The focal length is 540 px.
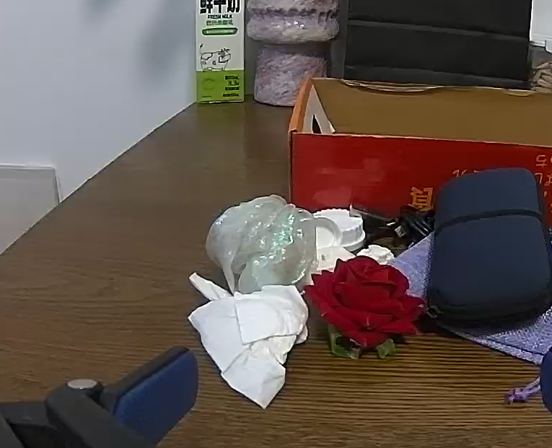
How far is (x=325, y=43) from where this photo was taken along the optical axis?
73.5cm

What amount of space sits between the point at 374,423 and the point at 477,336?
8.1cm

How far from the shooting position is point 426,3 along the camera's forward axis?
0.662 m

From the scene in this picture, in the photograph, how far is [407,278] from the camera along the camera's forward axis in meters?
0.301

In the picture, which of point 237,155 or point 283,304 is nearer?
point 283,304

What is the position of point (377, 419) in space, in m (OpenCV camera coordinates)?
(0.043, 0.087, 0.225)

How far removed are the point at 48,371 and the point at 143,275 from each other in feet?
0.338

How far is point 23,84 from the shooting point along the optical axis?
0.962m

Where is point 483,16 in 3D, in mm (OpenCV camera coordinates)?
(271, -283, 650)

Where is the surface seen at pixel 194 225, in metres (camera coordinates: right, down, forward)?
(-0.063, 0.001, 0.411)

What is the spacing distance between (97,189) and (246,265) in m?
0.248

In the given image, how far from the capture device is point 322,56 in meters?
0.747

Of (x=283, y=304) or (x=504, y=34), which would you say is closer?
(x=283, y=304)

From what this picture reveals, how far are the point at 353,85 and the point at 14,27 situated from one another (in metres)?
0.734

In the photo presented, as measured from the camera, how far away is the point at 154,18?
859 millimetres

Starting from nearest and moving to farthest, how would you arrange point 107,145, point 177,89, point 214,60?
point 214,60
point 177,89
point 107,145

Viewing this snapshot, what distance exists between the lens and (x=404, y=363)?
25.7 cm

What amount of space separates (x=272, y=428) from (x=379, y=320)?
0.075m

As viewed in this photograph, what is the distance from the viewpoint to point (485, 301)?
0.821 feet

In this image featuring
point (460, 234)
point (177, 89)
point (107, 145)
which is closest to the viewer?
point (460, 234)

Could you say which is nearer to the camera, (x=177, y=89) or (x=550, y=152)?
(x=550, y=152)

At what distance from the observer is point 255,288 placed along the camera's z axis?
0.292m
